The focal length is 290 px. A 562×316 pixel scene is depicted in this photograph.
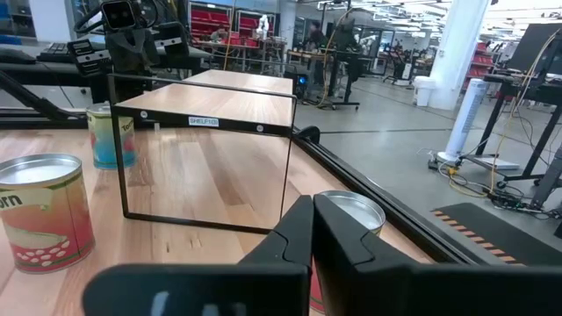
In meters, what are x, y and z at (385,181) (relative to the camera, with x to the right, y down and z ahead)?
(0.958, 0.201, 2.701)

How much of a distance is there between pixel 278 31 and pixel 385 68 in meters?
2.130

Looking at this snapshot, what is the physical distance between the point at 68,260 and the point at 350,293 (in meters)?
0.332

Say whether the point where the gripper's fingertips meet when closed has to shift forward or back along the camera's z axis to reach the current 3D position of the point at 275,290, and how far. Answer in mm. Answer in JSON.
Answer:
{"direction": "back", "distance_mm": 75}

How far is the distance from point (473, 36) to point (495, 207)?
294.7cm

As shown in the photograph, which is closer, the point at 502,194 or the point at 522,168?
the point at 502,194

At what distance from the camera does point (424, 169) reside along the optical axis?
121.41 inches

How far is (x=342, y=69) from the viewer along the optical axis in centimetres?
508.2

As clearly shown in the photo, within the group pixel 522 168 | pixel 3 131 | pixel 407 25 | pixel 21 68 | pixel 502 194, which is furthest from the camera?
pixel 407 25

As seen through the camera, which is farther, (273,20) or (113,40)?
(273,20)

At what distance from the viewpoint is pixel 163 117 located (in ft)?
1.029

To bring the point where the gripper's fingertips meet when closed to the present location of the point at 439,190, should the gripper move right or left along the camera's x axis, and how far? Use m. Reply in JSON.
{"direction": "right", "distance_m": 1.446}

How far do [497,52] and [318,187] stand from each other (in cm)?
525.0

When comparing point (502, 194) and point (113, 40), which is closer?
point (113, 40)

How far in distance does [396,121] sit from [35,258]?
4.842 metres

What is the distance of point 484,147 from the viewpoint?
353.4cm

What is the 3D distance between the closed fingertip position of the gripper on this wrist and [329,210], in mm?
21

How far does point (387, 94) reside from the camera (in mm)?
5555

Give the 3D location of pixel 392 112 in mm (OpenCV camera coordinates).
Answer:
(1873, -818, 4931)

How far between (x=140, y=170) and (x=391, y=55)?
5.378 m

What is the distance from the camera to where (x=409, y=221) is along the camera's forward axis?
0.409 m

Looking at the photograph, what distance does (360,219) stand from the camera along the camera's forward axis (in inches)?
10.46

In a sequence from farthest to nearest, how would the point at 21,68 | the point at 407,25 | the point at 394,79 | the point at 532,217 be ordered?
the point at 394,79
the point at 407,25
the point at 532,217
the point at 21,68

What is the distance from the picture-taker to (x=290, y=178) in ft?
1.731

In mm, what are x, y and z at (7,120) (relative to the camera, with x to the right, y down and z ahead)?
(-563, -80, 576)

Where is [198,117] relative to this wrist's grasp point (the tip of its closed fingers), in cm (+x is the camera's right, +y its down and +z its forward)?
(-10.3, -6.5, 20.3)

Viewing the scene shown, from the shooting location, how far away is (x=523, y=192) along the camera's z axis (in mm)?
2801
